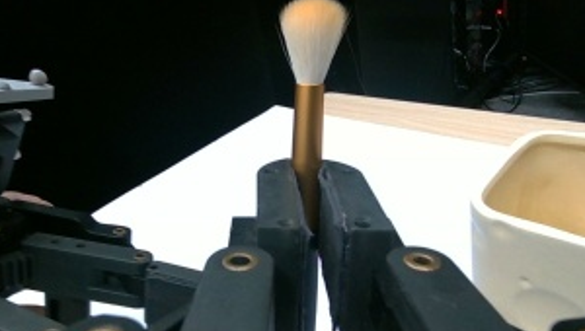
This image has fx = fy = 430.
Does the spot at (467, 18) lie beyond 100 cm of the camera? yes
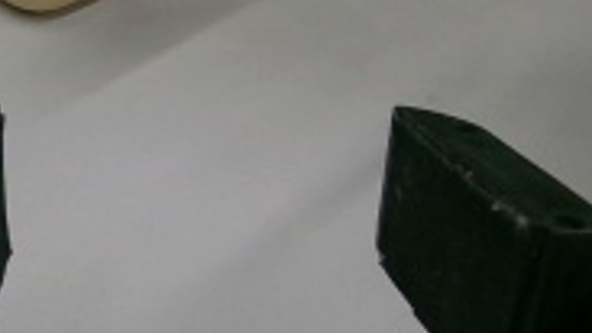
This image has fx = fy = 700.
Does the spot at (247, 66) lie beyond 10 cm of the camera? yes
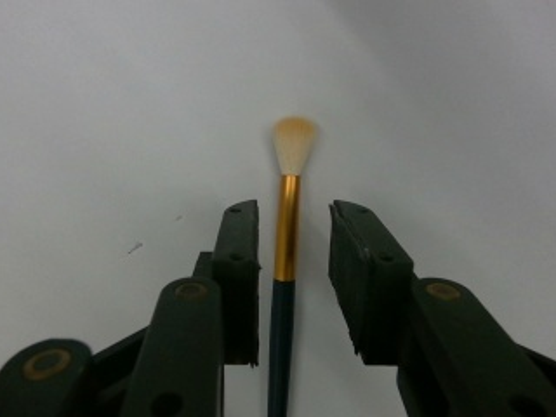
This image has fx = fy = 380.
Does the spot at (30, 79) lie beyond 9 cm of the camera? yes
